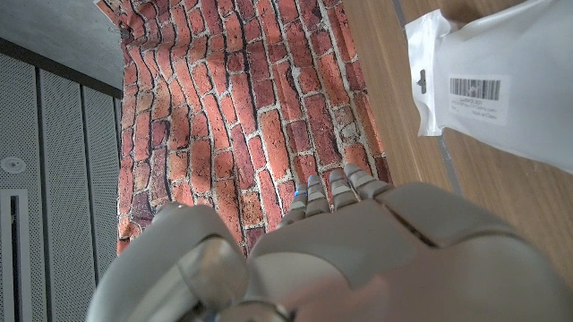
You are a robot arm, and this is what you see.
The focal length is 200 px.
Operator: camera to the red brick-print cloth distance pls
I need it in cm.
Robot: I'd estimate 63.4 centimetres.
